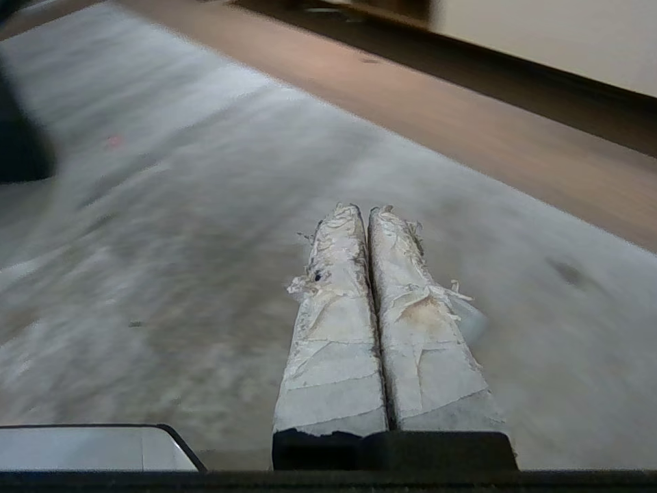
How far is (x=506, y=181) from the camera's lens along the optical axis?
1021mm

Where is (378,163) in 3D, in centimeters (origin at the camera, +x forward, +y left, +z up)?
(108.4, -12.3, 20.5)

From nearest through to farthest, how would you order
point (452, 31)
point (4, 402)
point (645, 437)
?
point (645, 437) < point (4, 402) < point (452, 31)

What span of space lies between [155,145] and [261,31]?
0.718 metres

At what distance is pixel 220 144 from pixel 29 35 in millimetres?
1257

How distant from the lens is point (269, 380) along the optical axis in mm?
744

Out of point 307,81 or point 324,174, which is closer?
point 324,174

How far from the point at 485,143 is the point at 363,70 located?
1.643ft

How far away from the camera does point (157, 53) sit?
5.199 ft

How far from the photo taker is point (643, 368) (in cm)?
70.9

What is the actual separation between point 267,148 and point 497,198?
1.937 feet

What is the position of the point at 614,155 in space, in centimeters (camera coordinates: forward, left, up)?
(104.8, -68.7, 21.8)

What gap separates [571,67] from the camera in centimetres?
108.7

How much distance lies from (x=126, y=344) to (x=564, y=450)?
2.467 ft

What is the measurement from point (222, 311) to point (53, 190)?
0.632m

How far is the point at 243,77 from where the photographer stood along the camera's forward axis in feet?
4.669

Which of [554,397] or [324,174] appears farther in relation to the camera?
[324,174]

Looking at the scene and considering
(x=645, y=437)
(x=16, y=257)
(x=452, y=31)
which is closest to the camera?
(x=645, y=437)

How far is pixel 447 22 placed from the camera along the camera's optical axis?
1253 mm

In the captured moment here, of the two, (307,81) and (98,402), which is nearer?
(98,402)

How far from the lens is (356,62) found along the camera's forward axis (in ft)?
4.700

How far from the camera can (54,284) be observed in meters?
0.913

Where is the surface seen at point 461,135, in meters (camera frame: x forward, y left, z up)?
(1.145, -0.346, 0.291)
